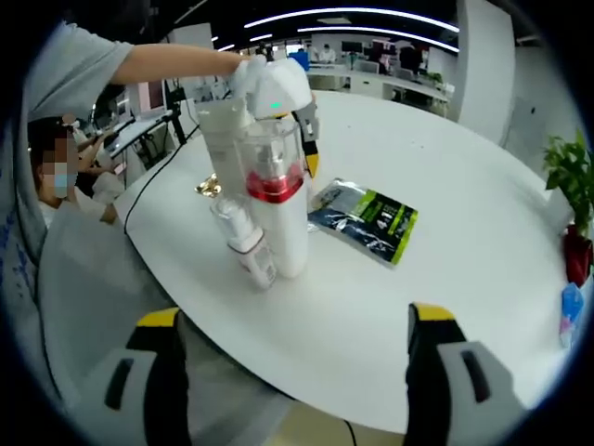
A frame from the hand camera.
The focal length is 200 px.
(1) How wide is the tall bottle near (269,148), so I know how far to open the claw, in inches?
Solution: A gripper closing on the tall bottle near (269,148) needs an opening of about 1.7 inches.
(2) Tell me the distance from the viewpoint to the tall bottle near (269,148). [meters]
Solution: The z-distance from the camera to the tall bottle near (269,148) is 0.117 meters.
